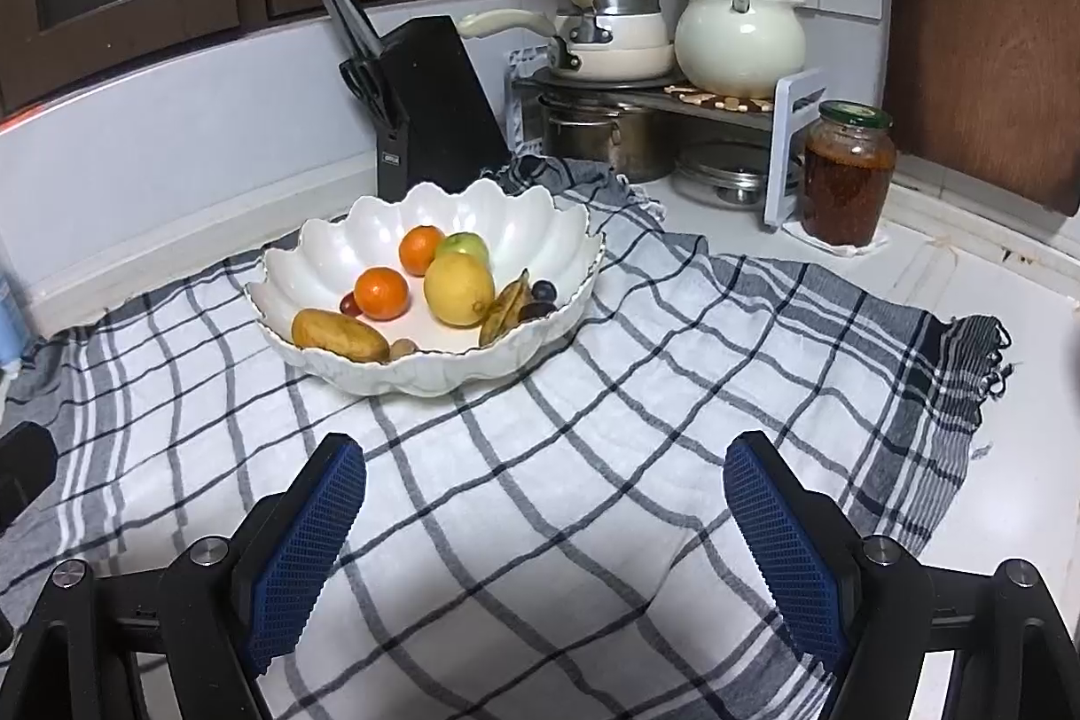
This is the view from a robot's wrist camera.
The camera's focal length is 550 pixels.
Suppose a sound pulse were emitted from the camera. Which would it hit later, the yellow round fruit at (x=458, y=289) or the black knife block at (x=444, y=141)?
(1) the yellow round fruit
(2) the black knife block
2
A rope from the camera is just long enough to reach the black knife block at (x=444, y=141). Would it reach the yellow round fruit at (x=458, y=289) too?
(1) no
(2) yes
2
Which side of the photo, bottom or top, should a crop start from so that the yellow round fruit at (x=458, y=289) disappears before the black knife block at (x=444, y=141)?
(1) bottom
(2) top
1
